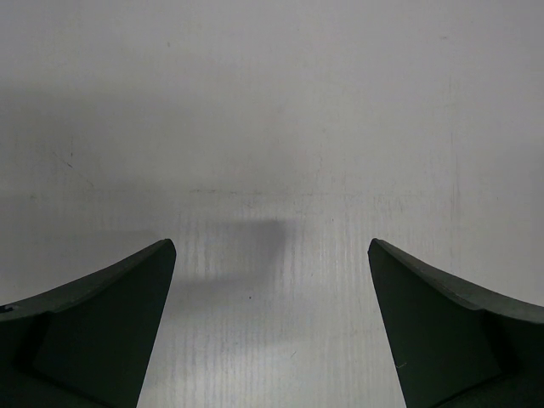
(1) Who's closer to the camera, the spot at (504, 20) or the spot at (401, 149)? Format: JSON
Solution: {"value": "spot at (401, 149)"}
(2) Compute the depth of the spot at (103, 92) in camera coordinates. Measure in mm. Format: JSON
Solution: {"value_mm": 157}
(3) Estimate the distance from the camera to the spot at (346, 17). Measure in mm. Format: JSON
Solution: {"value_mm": 211}
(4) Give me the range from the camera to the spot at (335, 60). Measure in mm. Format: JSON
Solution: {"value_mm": 206}
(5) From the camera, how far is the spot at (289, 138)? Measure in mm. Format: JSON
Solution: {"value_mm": 193}
